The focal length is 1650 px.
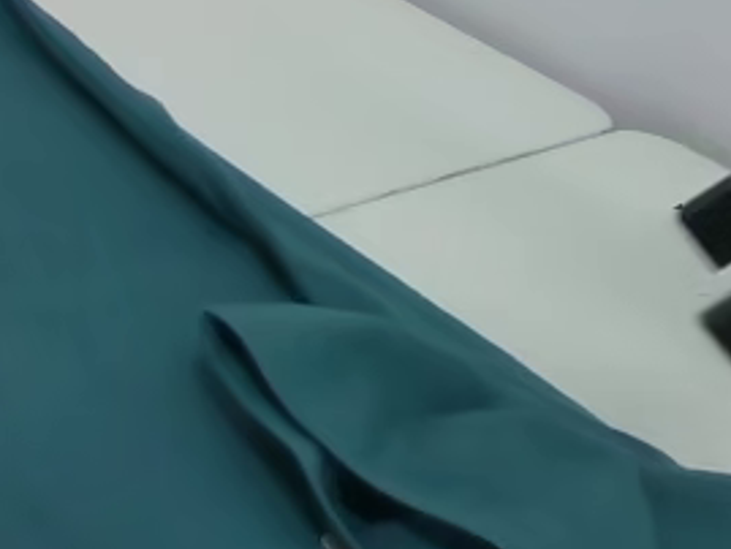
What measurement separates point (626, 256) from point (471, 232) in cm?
7.2

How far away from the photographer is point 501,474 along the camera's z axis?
0.473 metres

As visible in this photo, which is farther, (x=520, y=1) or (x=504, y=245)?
(x=520, y=1)

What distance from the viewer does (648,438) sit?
0.541 m

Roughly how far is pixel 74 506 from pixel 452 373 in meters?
0.143

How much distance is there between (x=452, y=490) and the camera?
45.8 centimetres

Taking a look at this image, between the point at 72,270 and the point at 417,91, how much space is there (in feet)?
0.987

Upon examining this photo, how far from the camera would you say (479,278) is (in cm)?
61.2

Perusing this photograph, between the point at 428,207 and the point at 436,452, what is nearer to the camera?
the point at 436,452

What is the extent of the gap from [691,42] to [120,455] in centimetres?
48.3

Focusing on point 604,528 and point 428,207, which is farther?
point 428,207

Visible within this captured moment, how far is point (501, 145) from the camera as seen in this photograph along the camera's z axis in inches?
29.57

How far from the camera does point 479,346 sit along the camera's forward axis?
1.805 ft

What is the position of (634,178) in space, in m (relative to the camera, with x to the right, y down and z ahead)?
(0.123, -0.044, 0.766)

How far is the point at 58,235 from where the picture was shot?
531 mm

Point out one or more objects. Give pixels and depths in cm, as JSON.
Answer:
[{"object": "folded sleeve", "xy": [498, 501], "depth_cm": 46.1}]

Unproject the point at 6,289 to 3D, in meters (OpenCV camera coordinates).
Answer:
(-0.107, 0.004, 0.491)

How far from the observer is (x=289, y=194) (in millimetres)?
624
